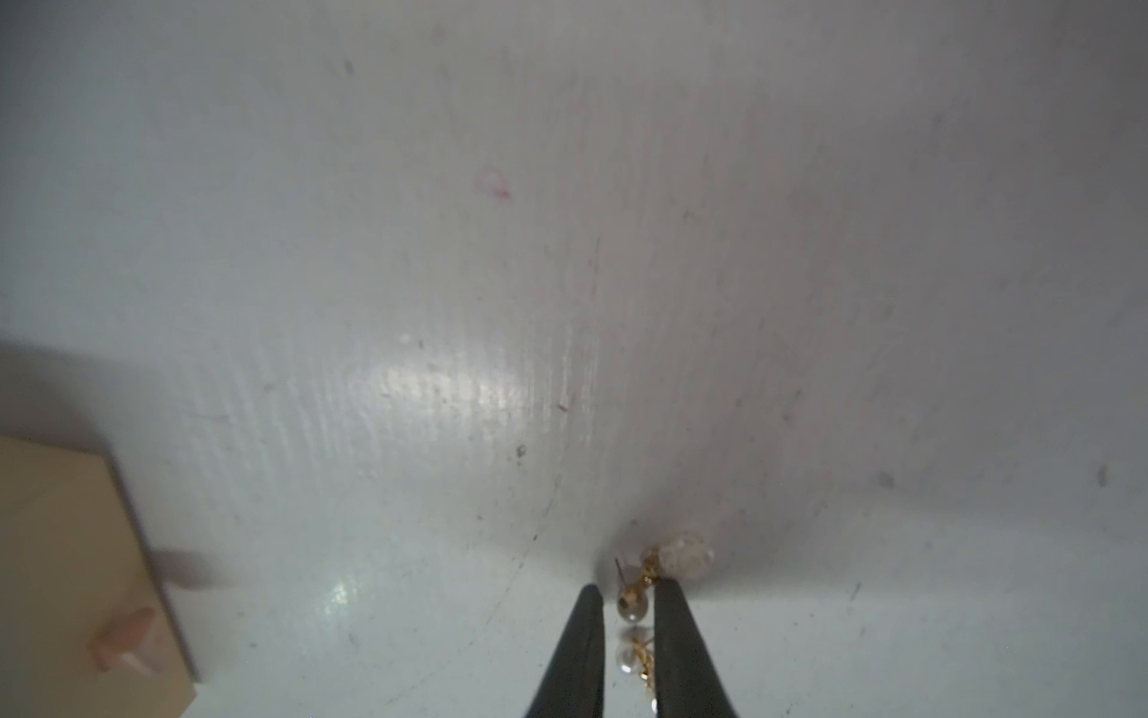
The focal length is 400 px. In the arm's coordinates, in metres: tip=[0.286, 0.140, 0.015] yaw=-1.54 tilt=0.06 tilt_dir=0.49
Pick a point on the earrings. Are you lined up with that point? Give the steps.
Earrings: at (634, 606)
Going straight down, the gripper lands at: (608, 601)
Gap right in the image ≈ 0.006 m
Gap up in the image ≈ 0.000 m
Image right, in the arm's axes = (cos(yaw), sin(yaw)) = (cos(-1.54), sin(-1.54)) = (0.031, -1.000)
Image up, in the arm's axes = (-sin(yaw), cos(yaw)) = (1.000, 0.031)
Move = gap right × image right + gap up × image up = 0.006 × (0.031, -1.000) + 0.000 × (1.000, 0.031) = (0.000, -0.006) m
New position = tip + move = (0.286, 0.140) + (0.000, -0.006) = (0.286, 0.134) m
Distance to move = √(0.000² + (-0.006)²) = 0.006 m
Lined up (within 0.02 m)? 0.006 < 0.02, so yes
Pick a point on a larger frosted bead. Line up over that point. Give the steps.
Larger frosted bead: at (686, 556)
Going straight down, the gripper lands at: (608, 601)
Gap right in the image ≈ 0.017 m
Gap up in the image ≈ 0.012 m
Image right, in the arm's axes = (cos(yaw), sin(yaw)) = (cos(-1.54), sin(-1.54)) = (0.031, -1.000)
Image up, in the arm's axes = (-sin(yaw), cos(yaw)) = (1.000, 0.031)
Move = gap right × image right + gap up × image up = 0.017 × (0.031, -1.000) + 0.012 × (1.000, 0.031) = (0.013, -0.017) m
New position = tip + move = (0.286, 0.140) + (0.013, -0.017) = (0.299, 0.123) m
Distance to move = √(0.013² + (-0.017)²) = 0.021 m
Lined up before the move (within 0.02 m)? 0.021 ≥ 0.02, so no
